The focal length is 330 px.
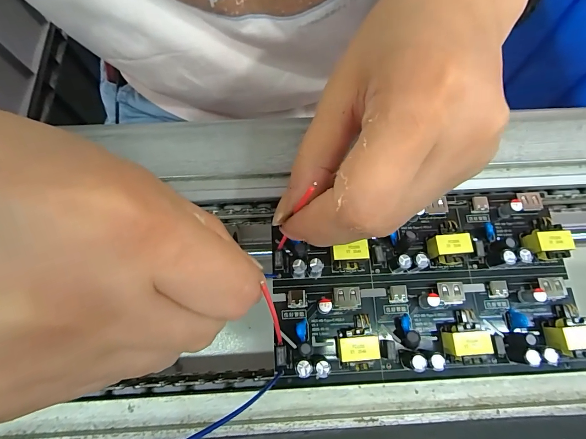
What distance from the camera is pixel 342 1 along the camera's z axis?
0.197 metres

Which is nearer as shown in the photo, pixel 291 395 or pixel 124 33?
pixel 291 395

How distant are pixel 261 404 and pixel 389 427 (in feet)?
0.186

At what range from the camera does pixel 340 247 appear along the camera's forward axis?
0.537 ft

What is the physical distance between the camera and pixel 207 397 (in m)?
0.151

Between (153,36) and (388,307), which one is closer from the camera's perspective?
(388,307)

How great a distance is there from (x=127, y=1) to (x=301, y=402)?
239 millimetres

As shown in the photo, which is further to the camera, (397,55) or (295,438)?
(295,438)

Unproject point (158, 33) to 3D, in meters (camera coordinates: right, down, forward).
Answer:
(-0.085, -0.119, 0.214)

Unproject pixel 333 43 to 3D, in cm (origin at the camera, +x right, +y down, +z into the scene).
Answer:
(2.9, -12.3, 22.9)

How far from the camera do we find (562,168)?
181mm

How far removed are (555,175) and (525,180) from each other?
0.017 meters

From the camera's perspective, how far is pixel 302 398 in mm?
150

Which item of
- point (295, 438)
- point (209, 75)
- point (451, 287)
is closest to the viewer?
point (295, 438)

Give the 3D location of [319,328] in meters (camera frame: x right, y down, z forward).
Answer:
(0.014, 0.054, 0.165)

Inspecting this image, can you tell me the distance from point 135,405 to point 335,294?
10.3 centimetres

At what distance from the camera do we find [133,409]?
15.0 centimetres

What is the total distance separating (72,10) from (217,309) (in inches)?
8.09

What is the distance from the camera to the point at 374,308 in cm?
16.8

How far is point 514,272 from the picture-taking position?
0.170 metres

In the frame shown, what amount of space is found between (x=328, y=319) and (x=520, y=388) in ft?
0.305

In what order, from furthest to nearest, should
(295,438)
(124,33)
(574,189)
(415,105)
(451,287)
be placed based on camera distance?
(124,33) → (574,189) → (451,287) → (295,438) → (415,105)

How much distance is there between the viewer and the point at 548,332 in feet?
0.519
